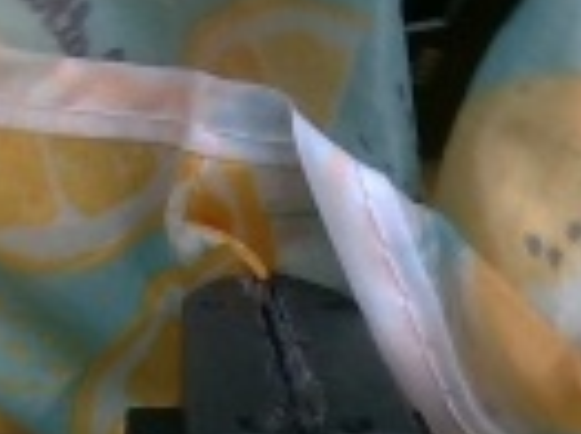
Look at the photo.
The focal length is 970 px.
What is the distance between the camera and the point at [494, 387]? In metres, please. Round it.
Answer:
about 0.10 metres
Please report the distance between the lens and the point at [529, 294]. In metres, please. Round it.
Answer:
about 0.10 metres
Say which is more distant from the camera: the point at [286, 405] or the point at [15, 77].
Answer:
the point at [15, 77]
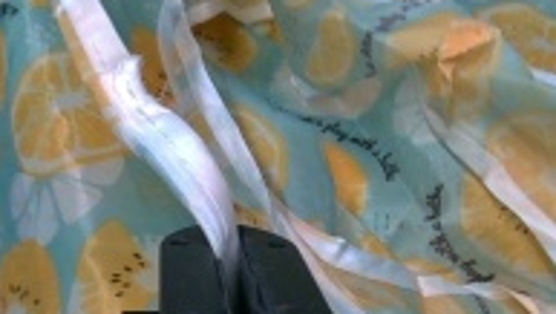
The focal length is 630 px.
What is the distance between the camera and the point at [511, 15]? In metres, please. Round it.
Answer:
about 0.26 metres
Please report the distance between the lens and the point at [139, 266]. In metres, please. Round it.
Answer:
about 0.15 metres
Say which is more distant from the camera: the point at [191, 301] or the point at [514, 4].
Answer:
the point at [514, 4]
